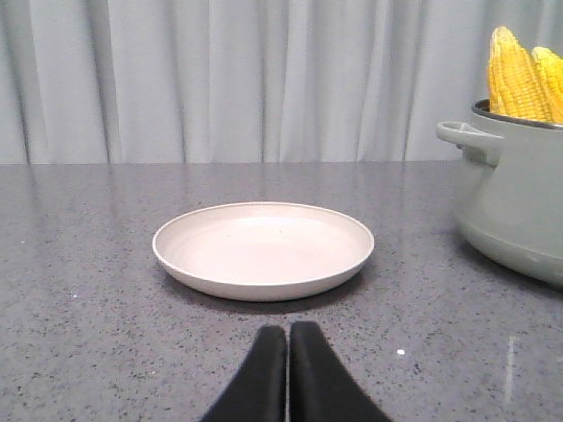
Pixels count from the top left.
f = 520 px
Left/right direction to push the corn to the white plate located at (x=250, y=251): left.
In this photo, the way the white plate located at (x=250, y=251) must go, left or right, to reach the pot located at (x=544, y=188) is right.
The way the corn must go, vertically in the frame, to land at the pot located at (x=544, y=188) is down.
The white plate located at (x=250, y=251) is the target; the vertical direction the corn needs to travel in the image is down.
